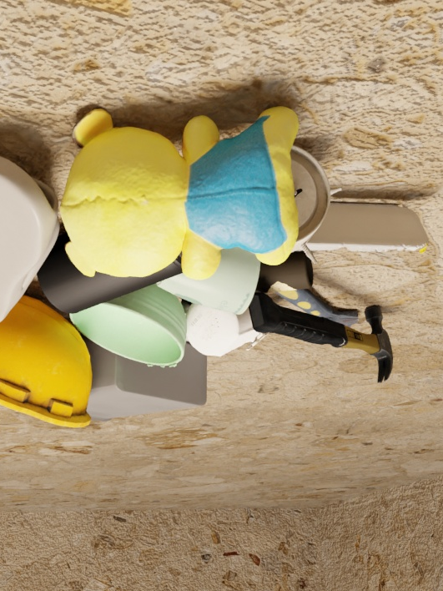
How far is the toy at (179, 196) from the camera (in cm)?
65.7
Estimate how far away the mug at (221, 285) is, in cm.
88.7
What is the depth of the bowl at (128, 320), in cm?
95.2
